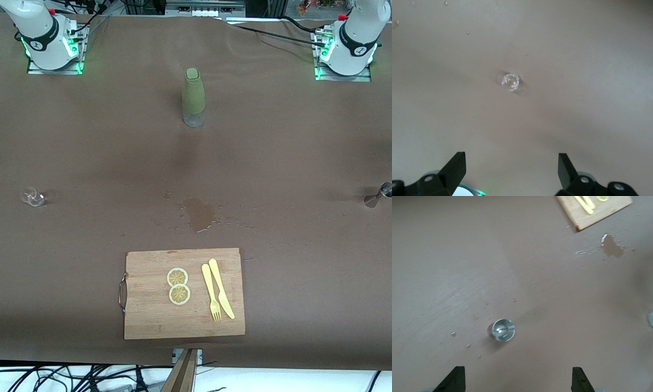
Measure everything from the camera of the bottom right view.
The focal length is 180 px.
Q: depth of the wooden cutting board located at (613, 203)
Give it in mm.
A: about 701 millimeters
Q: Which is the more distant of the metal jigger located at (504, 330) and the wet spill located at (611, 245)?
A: the wet spill
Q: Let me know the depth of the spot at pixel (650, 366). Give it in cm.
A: about 64 centimeters
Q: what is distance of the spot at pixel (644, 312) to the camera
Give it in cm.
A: about 68 centimeters
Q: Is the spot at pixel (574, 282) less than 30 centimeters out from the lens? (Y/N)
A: N
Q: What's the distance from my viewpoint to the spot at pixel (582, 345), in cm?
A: about 57 centimeters
